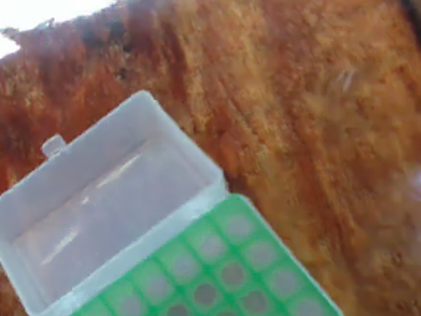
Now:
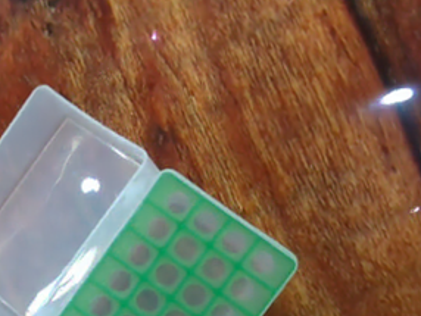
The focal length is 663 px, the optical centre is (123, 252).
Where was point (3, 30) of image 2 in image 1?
[77, 72]
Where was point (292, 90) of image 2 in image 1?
[367, 142]
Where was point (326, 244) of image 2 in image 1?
[399, 303]
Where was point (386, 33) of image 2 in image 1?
out of view
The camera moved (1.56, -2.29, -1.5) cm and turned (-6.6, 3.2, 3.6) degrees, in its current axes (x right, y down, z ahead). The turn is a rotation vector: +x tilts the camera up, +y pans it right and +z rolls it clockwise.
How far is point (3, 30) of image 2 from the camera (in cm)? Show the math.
Same point in image 1: (77, 72)
Lens distortion: small
Corrected for the turn = (77, 72) rotated by (6.6, -3.2, -3.6) degrees = (23, -10)
Disparity in y = -10 - 30 = -40 px
Pixels from centre = -10 - 252 = -262 px
Depth = (focal length * move down - pixels from centre * move ahead) / disparity = (663 * (-2.29) - (-262) * (-1.5)) / (-40) = (-1518.27 - 393) / (-40) = -1911.27 / (-40) = 47.8 cm
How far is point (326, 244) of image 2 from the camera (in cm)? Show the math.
Same point in image 1: (399, 303)
Lens distortion: small
Corrected for the turn = (399, 303) rotated by (6.6, -3.2, -3.6) degrees = (357, 210)
Disparity in y = 210 - 244 = -34 px
Pixels from centre = 210 - 252 = -42 px
Depth = (focal length * move down - pixels from centre * move ahead) / disparity = (663 * (-2.29) - (-42) * (-1.5)) / (-34) = (-1518.27 - 63) / (-34) = -1581.27 / (-34) = 46.5 cm
